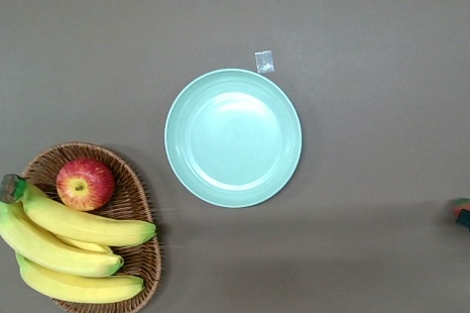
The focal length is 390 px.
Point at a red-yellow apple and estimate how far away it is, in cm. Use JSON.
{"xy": [85, 180], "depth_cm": 54.1}
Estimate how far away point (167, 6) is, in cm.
56.3
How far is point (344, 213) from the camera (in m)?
0.591
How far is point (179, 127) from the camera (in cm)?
57.4
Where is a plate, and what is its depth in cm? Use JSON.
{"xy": [233, 129], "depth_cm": 57.8}
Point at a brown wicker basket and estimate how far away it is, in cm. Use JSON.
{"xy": [127, 205], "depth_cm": 59.6}
